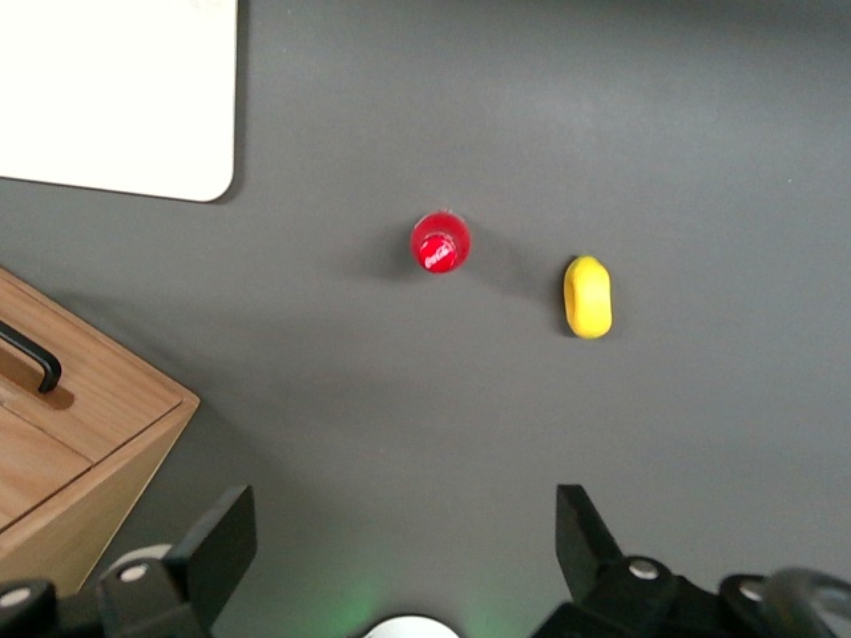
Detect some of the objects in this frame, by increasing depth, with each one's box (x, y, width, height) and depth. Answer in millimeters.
1. red bottle: [411, 210, 60, 64], 366 mm
2. wooden drawer box: [0, 270, 198, 324], 427 mm
3. yellow object: [564, 255, 48, 84], 505 mm
4. white board: [0, 0, 237, 201], 510 mm

